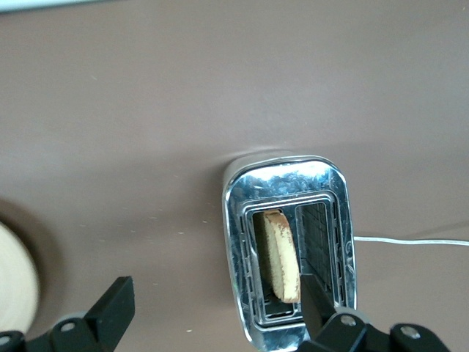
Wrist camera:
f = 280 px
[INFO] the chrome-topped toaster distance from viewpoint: 33 centimetres
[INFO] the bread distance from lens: 32 centimetres
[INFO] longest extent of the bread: 11 centimetres
